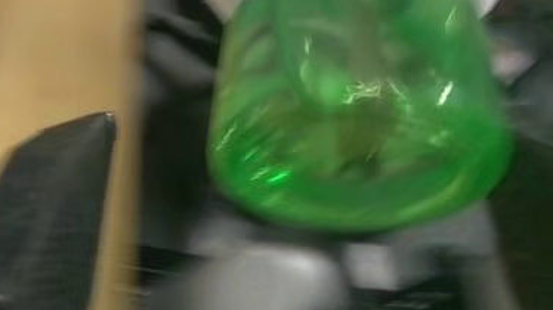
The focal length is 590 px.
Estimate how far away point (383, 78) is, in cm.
8.1
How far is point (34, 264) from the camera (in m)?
0.063
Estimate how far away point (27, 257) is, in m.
0.062
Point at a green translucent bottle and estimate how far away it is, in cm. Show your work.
Location: (358, 121)
Endpoints: (212, 123), (486, 54)
Apparent span = √((486 − 212)² + (123 − 54)²) = 283 px
Physical span ≈ 4.3 cm
Depth = focal length × physical span / apparent span = 590 × 4.3 / 283 = 9.0 cm
